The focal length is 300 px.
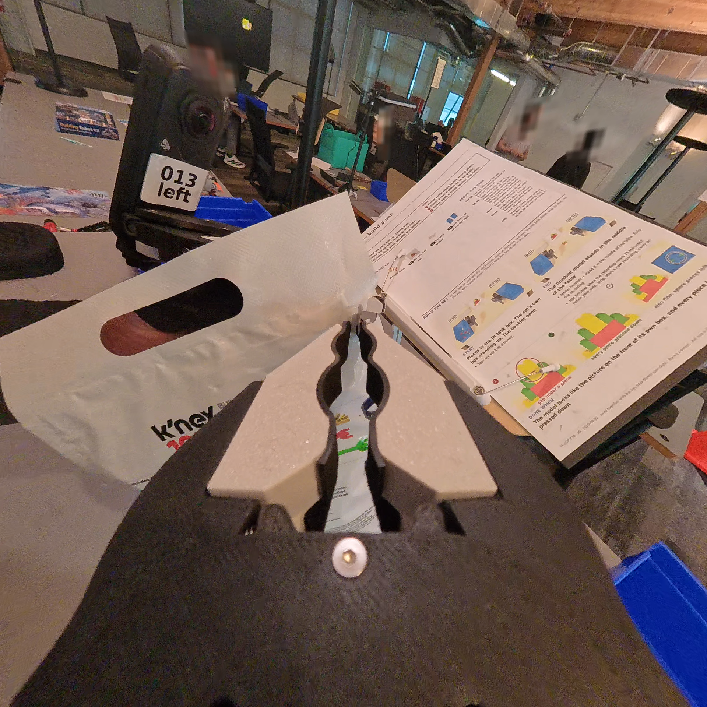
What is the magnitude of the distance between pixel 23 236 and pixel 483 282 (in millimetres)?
775

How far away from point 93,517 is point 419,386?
0.396 metres

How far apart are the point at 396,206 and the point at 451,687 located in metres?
0.568

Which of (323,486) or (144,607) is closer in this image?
(144,607)

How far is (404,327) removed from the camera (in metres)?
0.420

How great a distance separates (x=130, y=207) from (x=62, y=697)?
0.221 meters

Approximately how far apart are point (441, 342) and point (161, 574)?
15.00 inches

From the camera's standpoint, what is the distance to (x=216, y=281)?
0.138 metres

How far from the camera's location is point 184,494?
6.2cm

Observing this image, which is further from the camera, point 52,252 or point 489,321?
point 52,252

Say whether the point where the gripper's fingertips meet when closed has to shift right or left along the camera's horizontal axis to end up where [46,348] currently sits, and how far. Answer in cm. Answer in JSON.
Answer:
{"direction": "left", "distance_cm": 12.8}

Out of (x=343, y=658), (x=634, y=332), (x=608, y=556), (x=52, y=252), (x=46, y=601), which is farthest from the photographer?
(x=52, y=252)

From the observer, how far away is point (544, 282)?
14.89 inches

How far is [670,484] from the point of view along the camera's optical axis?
6.719 ft

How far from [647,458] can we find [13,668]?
3.155 m

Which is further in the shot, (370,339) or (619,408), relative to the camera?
(619,408)

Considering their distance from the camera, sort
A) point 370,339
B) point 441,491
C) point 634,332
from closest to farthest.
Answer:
point 441,491
point 370,339
point 634,332

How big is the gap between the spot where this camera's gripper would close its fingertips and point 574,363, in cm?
31.3

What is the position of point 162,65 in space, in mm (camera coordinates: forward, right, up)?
(150, -97, 146)

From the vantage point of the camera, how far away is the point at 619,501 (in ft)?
5.932

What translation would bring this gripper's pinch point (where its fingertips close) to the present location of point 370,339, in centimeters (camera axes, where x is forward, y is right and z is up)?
(-3.4, 0.6, -0.9)

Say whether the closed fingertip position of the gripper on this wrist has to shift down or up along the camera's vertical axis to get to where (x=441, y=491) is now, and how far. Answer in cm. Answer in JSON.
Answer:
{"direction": "down", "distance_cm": 4.4}

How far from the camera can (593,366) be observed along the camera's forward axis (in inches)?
12.98

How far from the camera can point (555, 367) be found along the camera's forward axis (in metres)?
0.338

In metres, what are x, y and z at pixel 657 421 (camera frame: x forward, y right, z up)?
(1.118, 1.146, -0.255)

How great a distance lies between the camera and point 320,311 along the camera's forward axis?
5.72 inches

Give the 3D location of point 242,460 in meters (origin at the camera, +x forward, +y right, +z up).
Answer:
(0.069, -0.026, -0.025)
